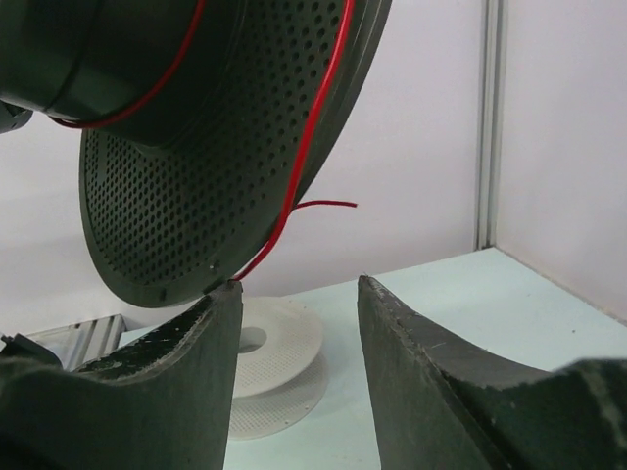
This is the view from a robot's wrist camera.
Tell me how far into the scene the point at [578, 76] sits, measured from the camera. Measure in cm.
Approximately 60.3 cm.
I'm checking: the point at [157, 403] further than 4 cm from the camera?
Yes.
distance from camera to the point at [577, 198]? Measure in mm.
The camera is 646 mm from the point at [577, 198].
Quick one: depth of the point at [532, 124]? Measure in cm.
70.3 cm from the camera.
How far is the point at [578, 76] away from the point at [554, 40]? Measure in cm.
Best guess: 7.1 cm.
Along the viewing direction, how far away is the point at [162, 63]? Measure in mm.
Somewhere near 127 mm.
